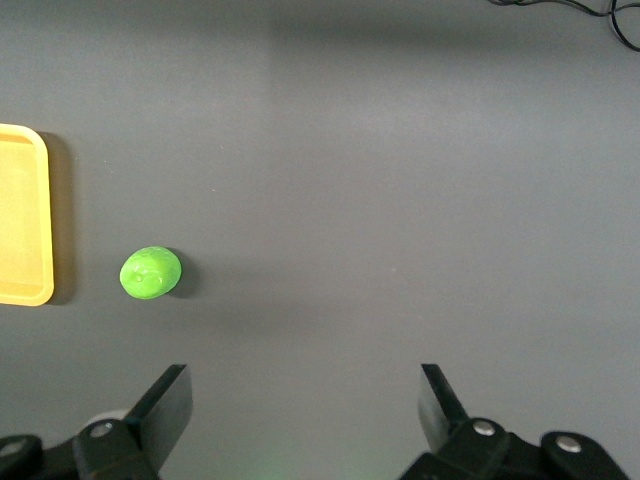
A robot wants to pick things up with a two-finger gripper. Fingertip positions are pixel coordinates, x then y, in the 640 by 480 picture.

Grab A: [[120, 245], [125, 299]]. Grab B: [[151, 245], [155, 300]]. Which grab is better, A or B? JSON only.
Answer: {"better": "B", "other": "slips"}

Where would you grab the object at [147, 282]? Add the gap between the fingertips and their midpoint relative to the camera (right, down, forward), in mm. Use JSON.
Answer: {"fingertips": [[132, 246], [169, 298]], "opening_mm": 90, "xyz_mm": [-246, 45, 555]}

